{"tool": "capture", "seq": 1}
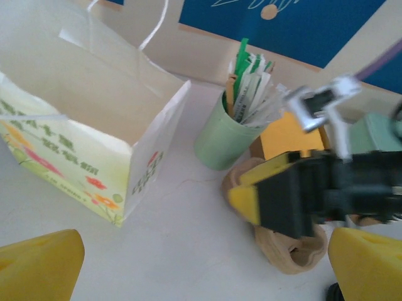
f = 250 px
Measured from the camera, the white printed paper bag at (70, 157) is 278 mm away.
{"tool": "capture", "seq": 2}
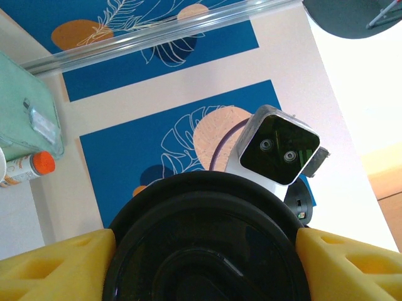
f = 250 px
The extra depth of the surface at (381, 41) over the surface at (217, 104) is 1046 mm.
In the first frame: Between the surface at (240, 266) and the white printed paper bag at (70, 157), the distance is 346 mm.
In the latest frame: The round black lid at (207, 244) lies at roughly 86 mm from the camera.
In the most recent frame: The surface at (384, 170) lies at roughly 1670 mm from the camera.
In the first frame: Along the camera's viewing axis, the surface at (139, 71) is 293 mm out.
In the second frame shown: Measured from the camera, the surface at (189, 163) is 739 mm away.
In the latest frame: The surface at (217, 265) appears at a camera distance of 84 mm.
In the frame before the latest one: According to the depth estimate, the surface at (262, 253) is 477 mm from the camera.
